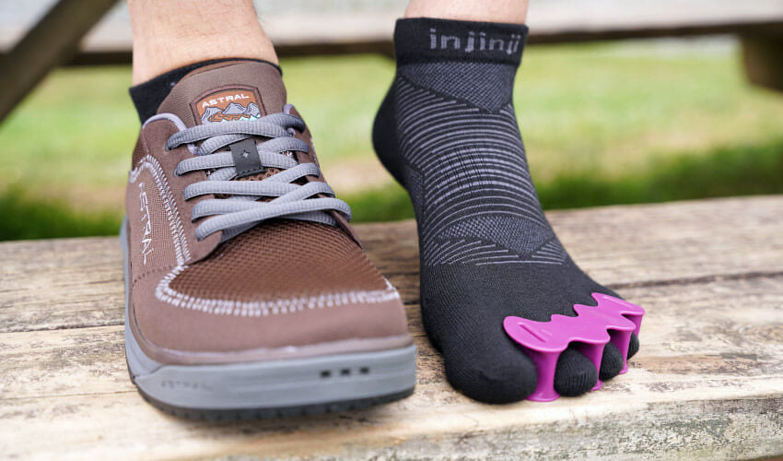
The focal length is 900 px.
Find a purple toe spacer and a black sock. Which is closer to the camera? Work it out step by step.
Purple toe spacer: pixel (578, 332), depth ~ 38.7 cm
Black sock: pixel (478, 209), depth ~ 46.5 cm
Comparison: 38.7 < 46.5
Answer: purple toe spacer
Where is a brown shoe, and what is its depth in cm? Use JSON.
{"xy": [251, 263], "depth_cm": 38.0}
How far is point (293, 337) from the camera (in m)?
0.34
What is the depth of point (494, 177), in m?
0.48
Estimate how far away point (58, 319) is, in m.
0.46
